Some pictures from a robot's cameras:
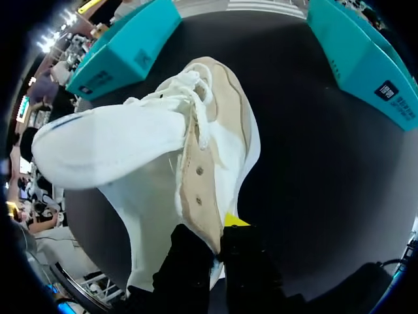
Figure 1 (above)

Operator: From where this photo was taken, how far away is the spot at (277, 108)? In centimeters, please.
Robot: 18.0 centimetres
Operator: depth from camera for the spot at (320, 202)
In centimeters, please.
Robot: 15.0 centimetres
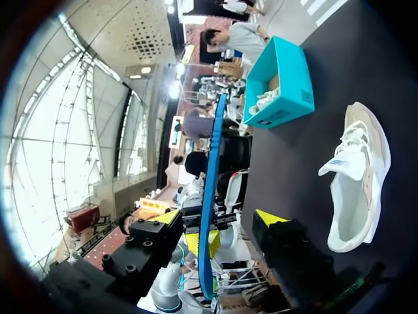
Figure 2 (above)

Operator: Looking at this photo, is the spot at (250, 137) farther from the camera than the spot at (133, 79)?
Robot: No
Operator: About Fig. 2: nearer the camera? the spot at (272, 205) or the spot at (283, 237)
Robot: The spot at (283, 237)
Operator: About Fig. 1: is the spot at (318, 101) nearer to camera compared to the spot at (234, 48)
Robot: Yes
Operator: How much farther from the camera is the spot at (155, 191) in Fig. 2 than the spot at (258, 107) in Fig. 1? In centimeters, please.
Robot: 664.4 centimetres
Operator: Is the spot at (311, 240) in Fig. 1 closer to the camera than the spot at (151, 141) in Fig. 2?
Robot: Yes
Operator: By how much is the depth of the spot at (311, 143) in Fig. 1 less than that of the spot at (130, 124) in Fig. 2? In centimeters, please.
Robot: 554.6 centimetres
